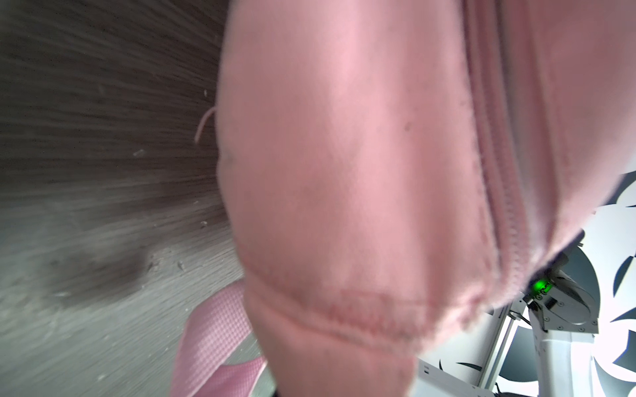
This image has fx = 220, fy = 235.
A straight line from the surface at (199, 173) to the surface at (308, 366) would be 10.4 cm long.
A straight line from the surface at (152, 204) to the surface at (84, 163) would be 2.9 cm long.
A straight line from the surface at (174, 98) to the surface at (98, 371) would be 12.0 cm long.
